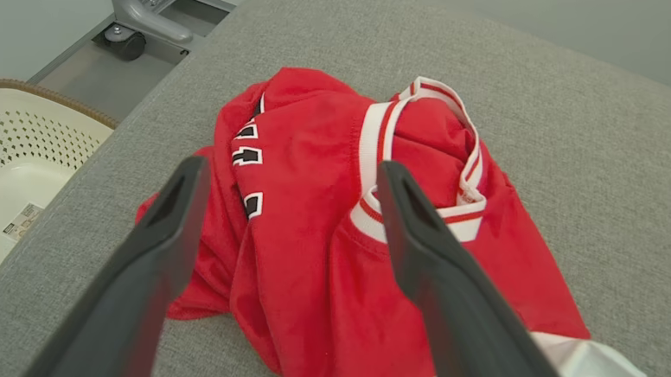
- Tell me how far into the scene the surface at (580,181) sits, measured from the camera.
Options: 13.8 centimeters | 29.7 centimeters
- 29.7 centimeters
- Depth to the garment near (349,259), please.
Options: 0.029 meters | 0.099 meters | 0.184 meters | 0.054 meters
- 0.184 meters
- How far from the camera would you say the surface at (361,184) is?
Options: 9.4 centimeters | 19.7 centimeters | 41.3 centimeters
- 19.7 centimeters
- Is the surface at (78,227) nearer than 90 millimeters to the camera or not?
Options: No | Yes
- No
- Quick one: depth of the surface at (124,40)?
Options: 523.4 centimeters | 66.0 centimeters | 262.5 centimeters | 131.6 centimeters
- 66.0 centimeters
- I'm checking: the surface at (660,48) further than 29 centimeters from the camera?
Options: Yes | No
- Yes
